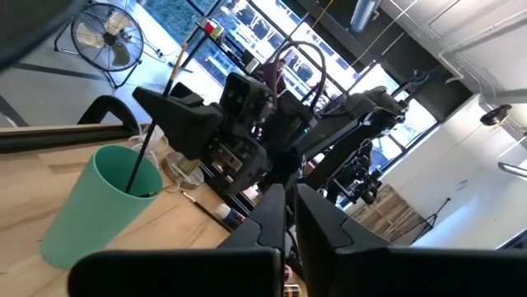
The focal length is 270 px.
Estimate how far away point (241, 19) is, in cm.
379.3
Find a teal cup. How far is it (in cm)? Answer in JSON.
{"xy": [100, 209], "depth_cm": 25.2}
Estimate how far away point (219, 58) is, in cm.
392.1
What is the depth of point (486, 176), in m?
3.489
